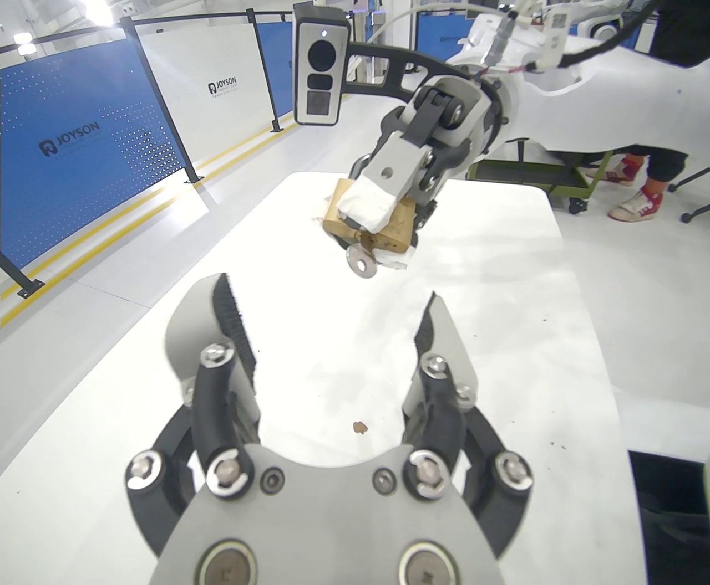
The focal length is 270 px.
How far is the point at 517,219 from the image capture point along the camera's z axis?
469mm

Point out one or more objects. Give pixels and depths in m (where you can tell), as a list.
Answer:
- key (363, 264)
- lock (400, 224): 0.132 m

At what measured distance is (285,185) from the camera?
2.106 feet

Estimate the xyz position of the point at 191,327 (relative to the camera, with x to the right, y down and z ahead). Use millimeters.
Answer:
(-51, 11, 92)

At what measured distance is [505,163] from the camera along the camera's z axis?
162.3 centimetres

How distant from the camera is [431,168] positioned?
0.436 ft

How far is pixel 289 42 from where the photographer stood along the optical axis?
2.91 metres

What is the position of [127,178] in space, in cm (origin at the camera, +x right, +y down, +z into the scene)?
(-149.8, -84.6, 183.0)

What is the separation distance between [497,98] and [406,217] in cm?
13.1

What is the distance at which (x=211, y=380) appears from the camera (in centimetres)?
8.0

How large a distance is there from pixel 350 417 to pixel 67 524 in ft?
0.92

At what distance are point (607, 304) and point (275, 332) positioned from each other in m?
1.42

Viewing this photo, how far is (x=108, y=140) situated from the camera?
64.89 inches

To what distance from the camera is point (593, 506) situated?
0.19m

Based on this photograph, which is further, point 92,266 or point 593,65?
point 92,266

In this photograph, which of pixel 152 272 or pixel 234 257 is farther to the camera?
pixel 152 272

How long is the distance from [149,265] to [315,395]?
1664 millimetres

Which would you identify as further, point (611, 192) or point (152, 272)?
point (611, 192)
